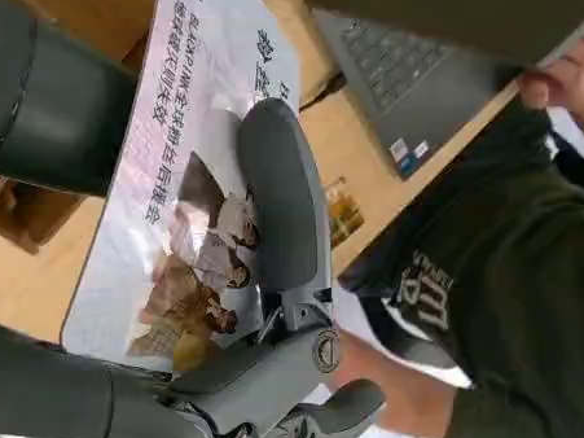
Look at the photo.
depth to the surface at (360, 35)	48.2 centimetres
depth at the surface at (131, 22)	31.6 centimetres
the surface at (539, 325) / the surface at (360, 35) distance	48.4 centimetres
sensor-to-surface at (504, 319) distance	77.9 centimetres
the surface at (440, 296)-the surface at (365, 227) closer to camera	the surface at (365, 227)
